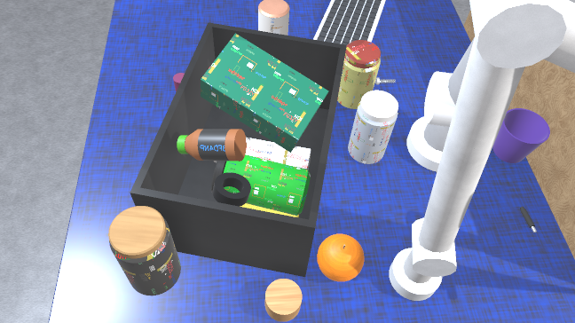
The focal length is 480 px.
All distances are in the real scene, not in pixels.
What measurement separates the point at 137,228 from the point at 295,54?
1.426 feet

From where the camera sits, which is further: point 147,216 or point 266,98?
point 266,98

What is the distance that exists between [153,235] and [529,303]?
59.9 centimetres

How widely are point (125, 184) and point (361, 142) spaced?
0.44 meters

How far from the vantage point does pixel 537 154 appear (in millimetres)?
1151

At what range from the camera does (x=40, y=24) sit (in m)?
2.48

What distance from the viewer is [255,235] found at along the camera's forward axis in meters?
0.69

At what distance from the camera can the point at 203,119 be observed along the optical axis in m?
0.93

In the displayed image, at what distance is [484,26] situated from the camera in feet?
1.14

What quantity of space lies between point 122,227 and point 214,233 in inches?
5.24

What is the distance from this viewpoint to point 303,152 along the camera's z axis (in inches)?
31.71

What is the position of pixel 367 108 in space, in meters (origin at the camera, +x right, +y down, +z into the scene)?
(0.138, -0.091, 0.814)

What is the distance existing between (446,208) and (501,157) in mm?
441

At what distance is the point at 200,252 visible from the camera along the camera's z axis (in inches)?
30.62

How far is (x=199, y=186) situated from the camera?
2.839 feet

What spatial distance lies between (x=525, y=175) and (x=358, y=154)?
1.083 ft

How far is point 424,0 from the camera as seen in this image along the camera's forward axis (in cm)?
123.6

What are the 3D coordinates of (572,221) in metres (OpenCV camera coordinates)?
(0.623, 0.131, 1.037)

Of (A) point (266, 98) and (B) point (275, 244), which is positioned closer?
(B) point (275, 244)

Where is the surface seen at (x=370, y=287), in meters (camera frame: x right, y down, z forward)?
(0.134, 0.203, 0.774)
